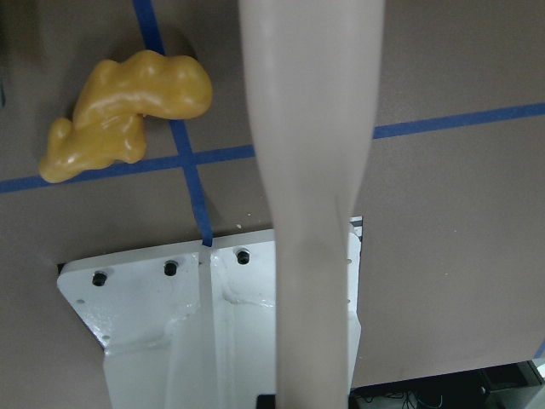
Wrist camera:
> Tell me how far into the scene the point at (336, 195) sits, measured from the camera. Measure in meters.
0.138
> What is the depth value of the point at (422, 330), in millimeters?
460
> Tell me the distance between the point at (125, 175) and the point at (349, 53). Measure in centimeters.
19.6
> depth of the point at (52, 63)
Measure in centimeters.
22.8
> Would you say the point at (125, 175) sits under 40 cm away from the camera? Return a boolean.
True
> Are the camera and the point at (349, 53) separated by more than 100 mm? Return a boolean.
True
